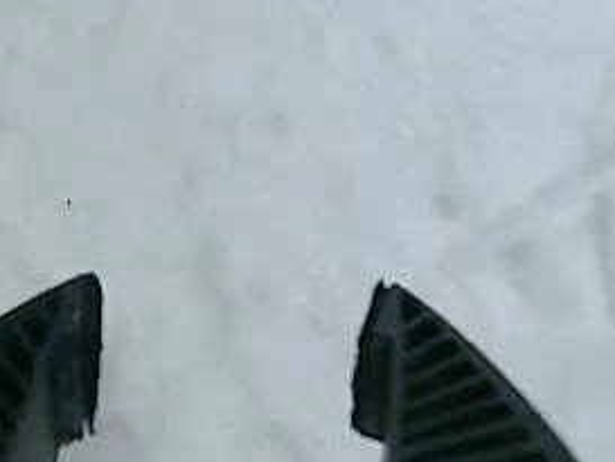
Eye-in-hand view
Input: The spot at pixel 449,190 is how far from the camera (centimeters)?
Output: Along the camera's viewing axis, the spot at pixel 449,190 is 23.9 cm out.
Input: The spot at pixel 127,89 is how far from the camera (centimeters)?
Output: Along the camera's viewing axis, the spot at pixel 127,89 is 24.5 cm out.
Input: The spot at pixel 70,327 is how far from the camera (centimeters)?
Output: Along the camera's viewing axis, the spot at pixel 70,327 is 12.3 cm out.
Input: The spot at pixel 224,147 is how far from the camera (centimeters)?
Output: Along the camera's viewing axis, the spot at pixel 224,147 is 23.9 cm out.
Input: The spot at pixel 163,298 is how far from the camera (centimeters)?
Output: Along the camera's viewing axis, the spot at pixel 163,298 is 21.8 cm out.
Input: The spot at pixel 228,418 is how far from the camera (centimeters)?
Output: Along the camera's viewing axis, the spot at pixel 228,418 is 20.7 cm out.
